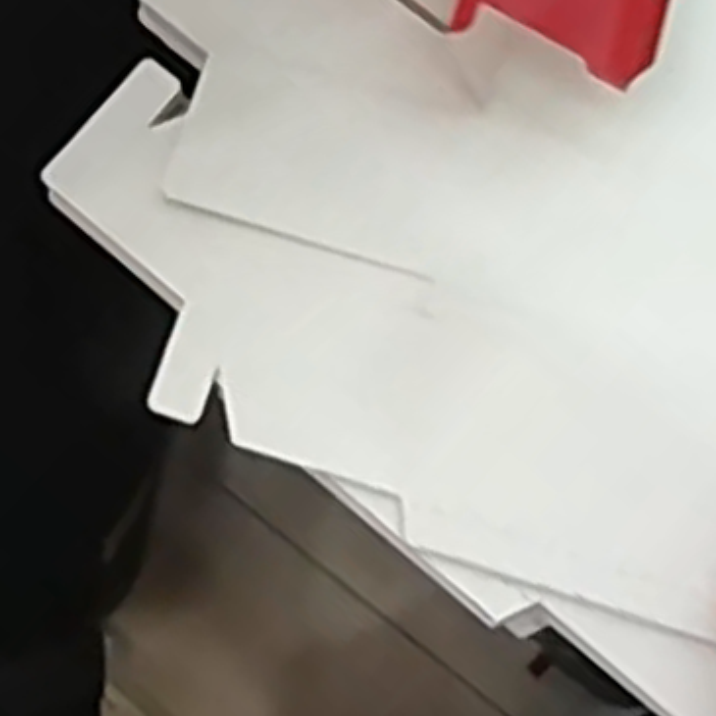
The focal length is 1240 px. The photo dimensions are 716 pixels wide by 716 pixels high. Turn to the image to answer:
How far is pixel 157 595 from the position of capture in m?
0.807

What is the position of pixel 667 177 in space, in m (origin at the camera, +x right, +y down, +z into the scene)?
(0.089, -0.051, 0.351)

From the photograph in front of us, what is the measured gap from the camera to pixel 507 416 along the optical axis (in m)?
0.345

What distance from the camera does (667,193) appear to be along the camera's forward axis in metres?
0.350

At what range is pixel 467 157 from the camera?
34.9 cm

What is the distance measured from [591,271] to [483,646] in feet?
1.690

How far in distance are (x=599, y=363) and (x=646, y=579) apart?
0.059 meters

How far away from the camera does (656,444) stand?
0.345m

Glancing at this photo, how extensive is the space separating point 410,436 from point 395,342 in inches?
1.02

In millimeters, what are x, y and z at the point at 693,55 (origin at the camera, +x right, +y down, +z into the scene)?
(98, -88, 353)

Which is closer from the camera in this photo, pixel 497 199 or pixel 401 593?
pixel 497 199

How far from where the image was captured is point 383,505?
34.0cm

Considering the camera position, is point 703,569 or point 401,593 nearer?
point 703,569

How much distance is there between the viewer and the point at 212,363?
1.129 ft

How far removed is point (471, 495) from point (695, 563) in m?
0.062

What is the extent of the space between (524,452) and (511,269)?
0.051 metres

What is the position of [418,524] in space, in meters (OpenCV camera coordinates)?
(0.016, 0.044, 0.339)

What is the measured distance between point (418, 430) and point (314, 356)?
0.035 meters

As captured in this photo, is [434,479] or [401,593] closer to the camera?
[434,479]

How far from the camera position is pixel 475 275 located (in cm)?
34.8

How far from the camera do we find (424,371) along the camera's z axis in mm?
345
